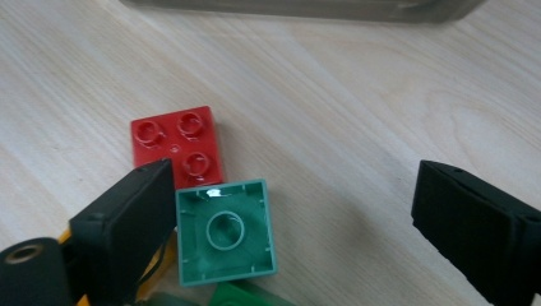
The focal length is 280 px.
> Taking 0.08 m as the threshold, is point column 369, row 144 beyond it from the camera? Answer yes or no.
yes
> Please compute the straight-line distance between point column 369, row 144 and the red brick @ column 177, row 140.
0.084 m
> What depth would a depth sensor at the camera report for the red brick @ column 177, row 140?
0.106 m
> Which one is farther, camera-wise: point column 188, row 189 or point column 451, row 135?
point column 451, row 135
> From this vantage point, how far off is point column 231, row 172?
0.123 m
> Can you tell me whether point column 311, row 125 or point column 489, row 190 is closer to the camera?
point column 489, row 190
> Depth reading at point column 318, row 91?
0.134 m
